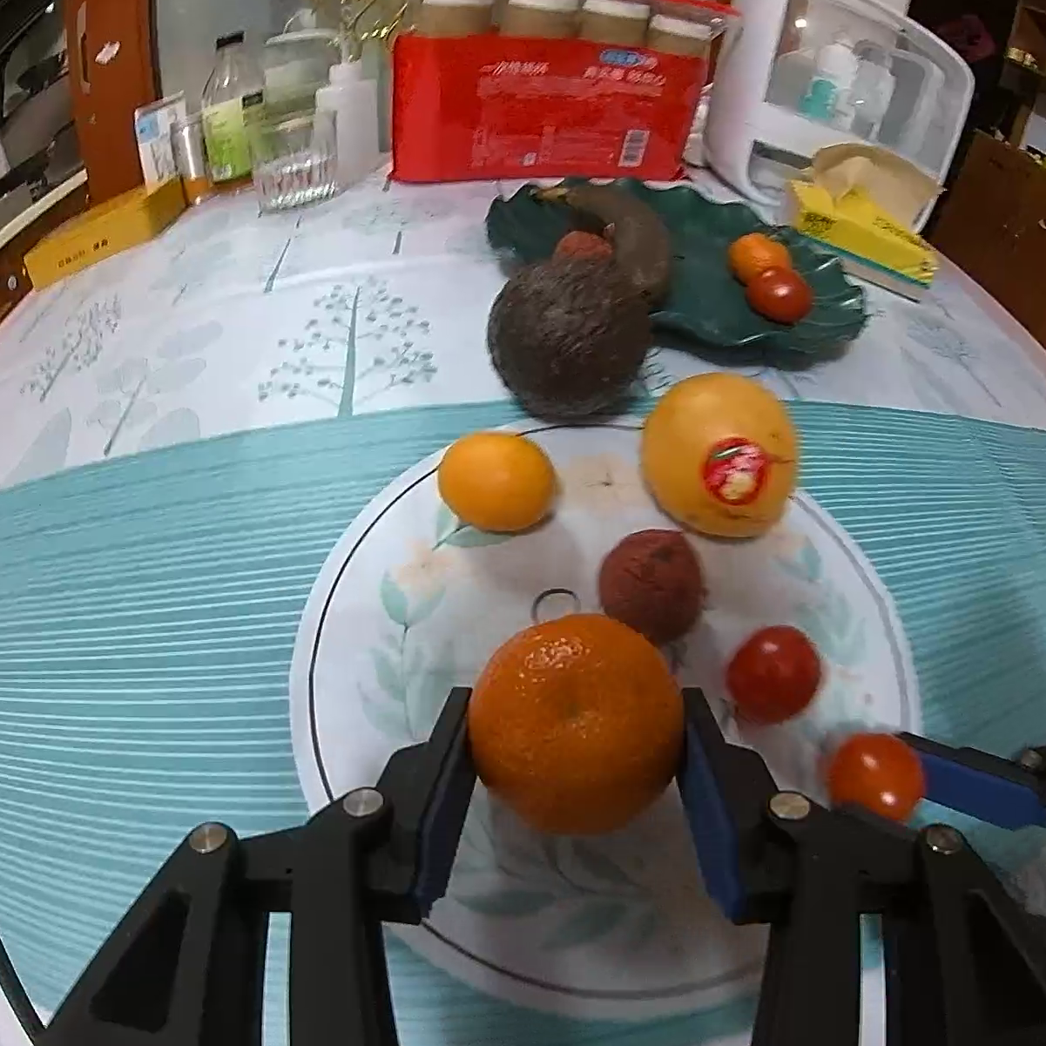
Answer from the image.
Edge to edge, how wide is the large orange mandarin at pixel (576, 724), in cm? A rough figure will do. 4 cm
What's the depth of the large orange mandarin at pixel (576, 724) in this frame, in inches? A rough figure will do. 4 in
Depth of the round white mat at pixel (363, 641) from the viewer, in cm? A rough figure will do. 15 cm
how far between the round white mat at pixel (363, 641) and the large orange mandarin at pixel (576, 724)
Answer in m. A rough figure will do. 0.08 m
